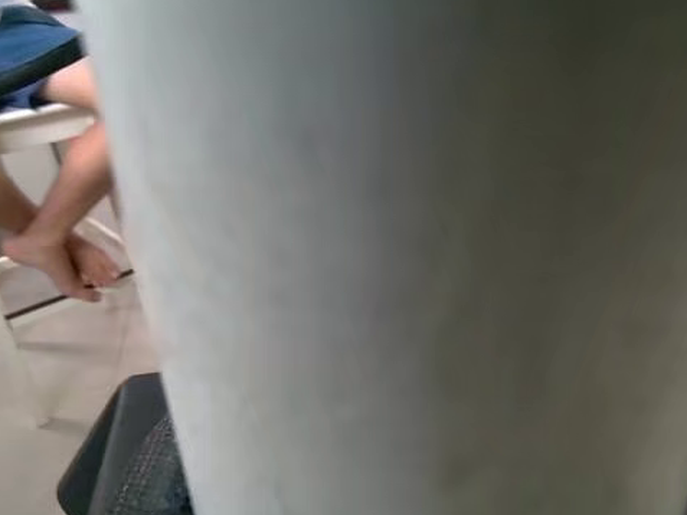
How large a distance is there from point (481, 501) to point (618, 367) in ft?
0.060

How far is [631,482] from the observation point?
0.057 metres

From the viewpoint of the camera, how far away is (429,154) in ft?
0.145

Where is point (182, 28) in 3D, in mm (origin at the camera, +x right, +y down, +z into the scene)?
(-13, -18, 46)

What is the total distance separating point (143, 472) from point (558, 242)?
0.177ft

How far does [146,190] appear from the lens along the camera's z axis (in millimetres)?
55

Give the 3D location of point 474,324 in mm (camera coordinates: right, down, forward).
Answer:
(11, 6, 48)

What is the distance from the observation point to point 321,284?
0.049 metres

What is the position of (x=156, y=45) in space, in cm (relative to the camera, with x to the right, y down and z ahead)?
(-1.5, -1.7, 4.8)

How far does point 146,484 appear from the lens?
6.7cm

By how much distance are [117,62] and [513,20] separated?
0.110ft

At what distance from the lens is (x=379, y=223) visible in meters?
0.047

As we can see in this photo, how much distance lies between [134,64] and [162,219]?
0.014m

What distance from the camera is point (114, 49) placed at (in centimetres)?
5.1

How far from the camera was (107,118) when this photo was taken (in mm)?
56

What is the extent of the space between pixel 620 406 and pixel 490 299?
0.056 ft

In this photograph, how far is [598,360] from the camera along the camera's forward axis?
50mm

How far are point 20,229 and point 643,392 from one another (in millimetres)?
1174
